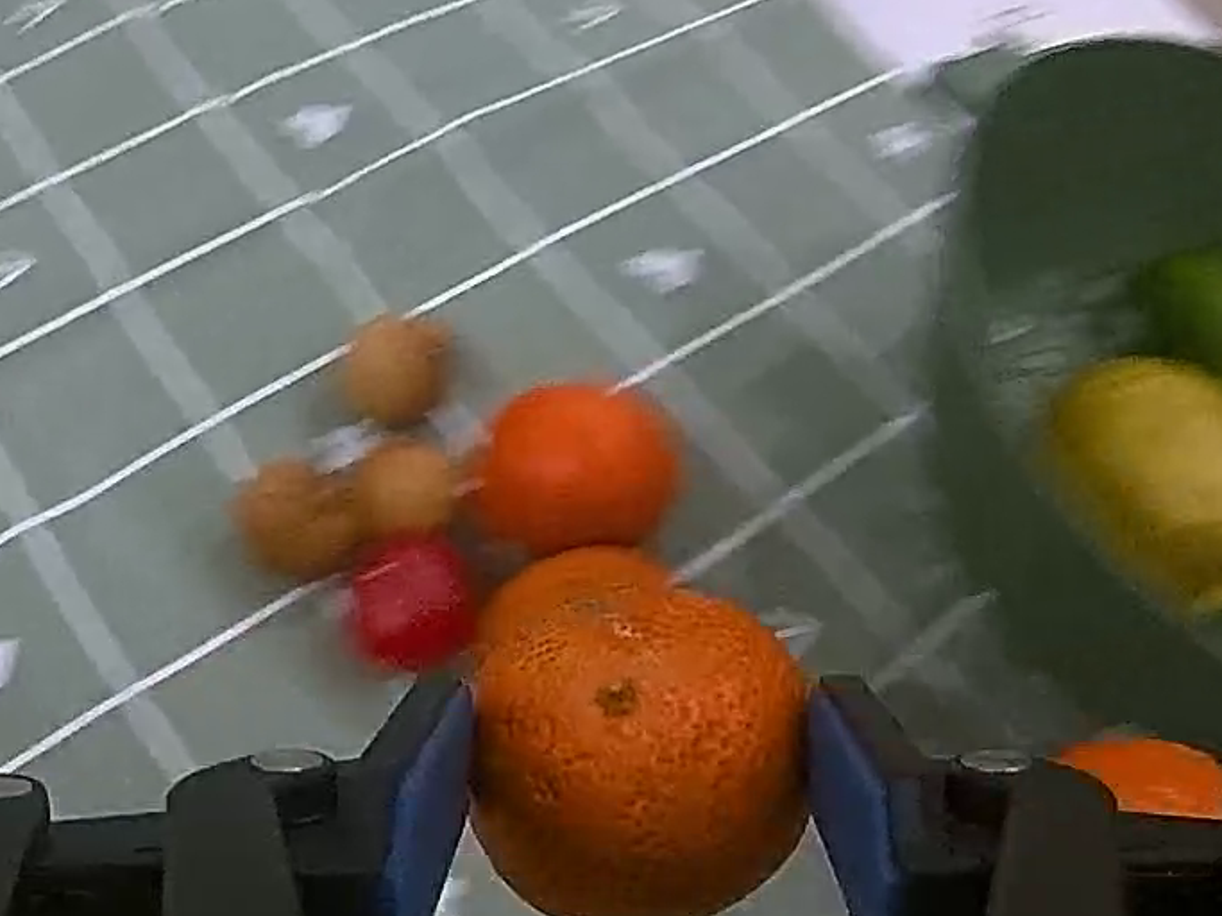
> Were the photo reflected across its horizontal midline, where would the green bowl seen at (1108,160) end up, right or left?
right
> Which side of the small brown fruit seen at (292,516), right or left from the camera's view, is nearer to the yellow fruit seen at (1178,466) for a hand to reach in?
right
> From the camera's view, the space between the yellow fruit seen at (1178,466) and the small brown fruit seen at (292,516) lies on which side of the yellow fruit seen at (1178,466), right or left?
left
